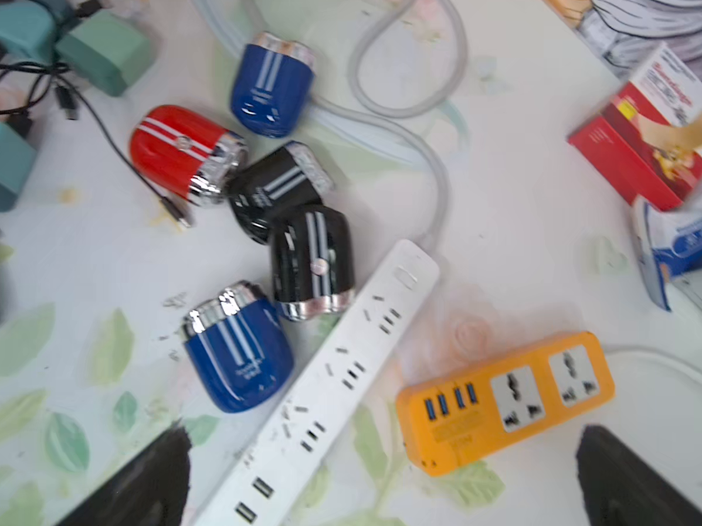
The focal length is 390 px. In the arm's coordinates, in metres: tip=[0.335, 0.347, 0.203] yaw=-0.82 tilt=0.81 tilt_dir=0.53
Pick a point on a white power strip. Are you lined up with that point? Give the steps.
White power strip: at (329, 388)
Where the gripper would land if lowered straight down: (326, 392)
Gap right in the picture: about 0.001 m
Gap up in the picture: about 0.001 m
Picture right, in the arm's axes = (cos(yaw), sin(yaw)) = (cos(-0.82), sin(-0.82)) = (0.682, -0.731)
Picture up, in the arm's axes = (-sin(yaw), cos(yaw)) = (0.731, 0.682)
Move = gap right * picture right + gap up * picture up = 0.001 * (0.682, -0.731) + 0.001 * (0.731, 0.682) = (0.001, 0.000) m
Goal = tip + move = (0.335, 0.347) + (0.001, 0.000) = (0.336, 0.347) m
Distance to move = sqrt(0.001^2 + 0.000^2) = 0.001 m
Lined up (within 0.02 m)? 0.001 < 0.02, so yes
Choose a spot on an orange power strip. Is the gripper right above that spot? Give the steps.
Orange power strip: at (506, 397)
Where the gripper would land if lowered straight down: (326, 392)
Gap right in the picture: about 0.123 m
Gap up in the picture: about -0.004 m
Picture right, in the arm's axes = (cos(yaw), sin(yaw)) = (cos(-0.82), sin(-0.82)) = (0.682, -0.731)
Picture up, in the arm's axes = (-sin(yaw), cos(yaw)) = (0.731, 0.682)
Move = gap right * picture right + gap up * picture up = 0.123 * (0.682, -0.731) + (-0.004) * (0.731, 0.682) = (0.081, -0.093) m
Goal = tip + move = (0.335, 0.347) + (0.081, -0.093) = (0.416, 0.254) m
Distance to move = sqrt(0.081^2 + (-0.093)^2) = 0.123 m
Lined up (within 0.02 m)? 0.123 >= 0.02, so no
